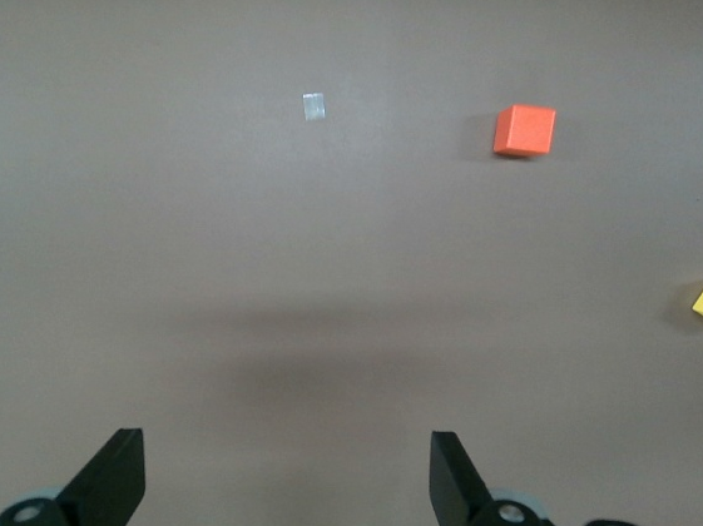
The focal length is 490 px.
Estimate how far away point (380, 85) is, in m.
0.58
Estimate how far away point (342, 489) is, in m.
0.65
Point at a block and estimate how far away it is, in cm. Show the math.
Location: (523, 125)
Edges: (497, 127), (552, 134)
Apparent size = sqrt((552 - 497)^2 + (134 - 127)^2) = 55 px
Real size ≈ 5.9 cm
Distance from the camera = focal length * real size / apparent size = 490 * 5.9 / 55 = 52.6 cm
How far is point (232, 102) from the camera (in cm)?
58.4
